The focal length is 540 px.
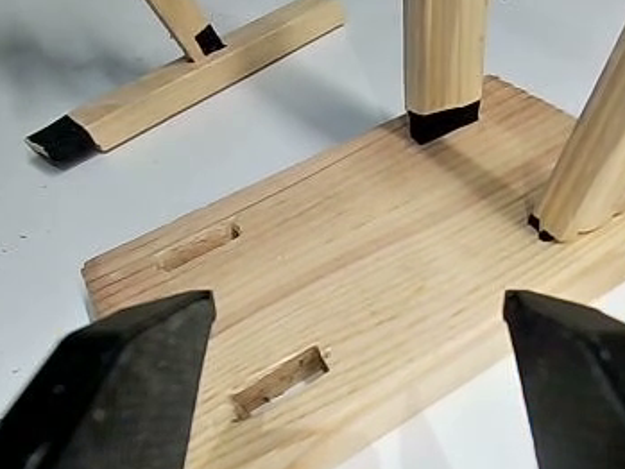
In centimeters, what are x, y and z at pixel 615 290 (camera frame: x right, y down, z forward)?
(12.0, 2.2, 20.3)

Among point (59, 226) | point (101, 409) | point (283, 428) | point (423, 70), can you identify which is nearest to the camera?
point (101, 409)

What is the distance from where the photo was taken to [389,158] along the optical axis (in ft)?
0.853

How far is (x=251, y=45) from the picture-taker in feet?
1.272

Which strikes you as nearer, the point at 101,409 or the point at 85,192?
the point at 101,409

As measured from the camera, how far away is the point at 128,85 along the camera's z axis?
0.384 m

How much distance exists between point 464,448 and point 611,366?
12.7 centimetres

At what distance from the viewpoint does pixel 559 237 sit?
0.642 feet

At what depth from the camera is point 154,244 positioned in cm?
25.4

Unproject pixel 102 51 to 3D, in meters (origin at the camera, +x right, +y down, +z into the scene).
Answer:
(-0.163, -0.144, 0.469)

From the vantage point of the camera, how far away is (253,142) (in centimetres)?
33.7

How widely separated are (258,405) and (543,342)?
0.130 meters

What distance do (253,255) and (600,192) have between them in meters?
0.138

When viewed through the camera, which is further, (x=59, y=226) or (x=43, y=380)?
(x=59, y=226)

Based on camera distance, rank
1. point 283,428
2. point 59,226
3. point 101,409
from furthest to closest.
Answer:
point 59,226 > point 283,428 > point 101,409

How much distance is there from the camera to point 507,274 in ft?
0.636

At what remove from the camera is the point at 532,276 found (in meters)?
0.190

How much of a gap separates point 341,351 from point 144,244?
11.4 cm

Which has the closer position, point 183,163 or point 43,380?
point 43,380

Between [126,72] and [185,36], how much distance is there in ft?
0.272

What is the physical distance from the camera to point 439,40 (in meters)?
0.237

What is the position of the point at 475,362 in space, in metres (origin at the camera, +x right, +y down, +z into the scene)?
(0.058, 0.046, 0.186)

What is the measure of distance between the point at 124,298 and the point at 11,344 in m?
0.066
